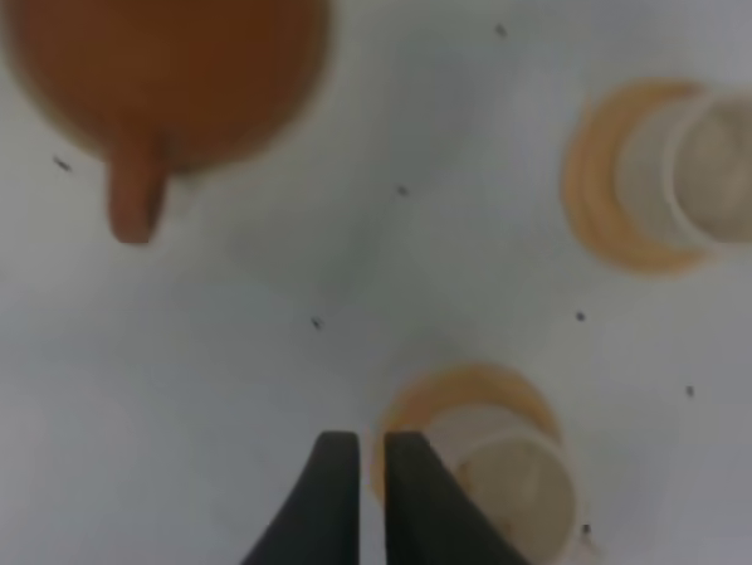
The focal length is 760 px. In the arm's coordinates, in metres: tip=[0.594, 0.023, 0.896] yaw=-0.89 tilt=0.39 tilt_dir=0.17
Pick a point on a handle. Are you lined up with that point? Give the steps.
Handle: at (141, 194)
Spot straight below the gripper: (278, 325)
Error right in the picture ≈ -0.044 m
Error up in the picture ≈ 0.046 m
Picture right, in the arm's axes = (cos(yaw), sin(yaw)) = (cos(-0.89), sin(-0.89)) = (0.629, -0.777)
Picture up, in the arm's axes = (-sin(yaw), cos(yaw)) = (0.777, 0.629)
Move = error right · picture right + error up · picture up = -0.044 · (0.629, -0.777) + 0.046 · (0.777, 0.629) = (0.008, 0.063) m
New position = tip + move = (0.594, 0.023) + (0.008, 0.063) = (0.602, 0.086) m
Distance to move = √(0.008² + 0.063²) = 0.064 m
Lined up (within 0.02 m)? 0.064 ≥ 0.02, so no
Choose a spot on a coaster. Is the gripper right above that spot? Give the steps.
Coaster: at (602, 225)
Spot straight below the gripper: (278, 325)
Error right in the picture ≈ 0.122 m
Error up in the picture ≈ 0.035 m
Picture right, in the arm's axes = (cos(yaw), sin(yaw)) = (cos(-0.89), sin(-0.89)) = (0.629, -0.777)
Picture up, in the arm's axes = (-sin(yaw), cos(yaw)) = (0.777, 0.629)
Move = error right · picture right + error up · picture up = 0.122 · (0.629, -0.777) + 0.035 · (0.777, 0.629) = (0.104, -0.073) m
New position = tip + move = (0.594, 0.023) + (0.104, -0.073) = (0.698, -0.050) m
Distance to move = √(0.104² + (-0.073)²) = 0.127 m
Lined up (within 0.02 m)? 0.127 ≥ 0.02, so no
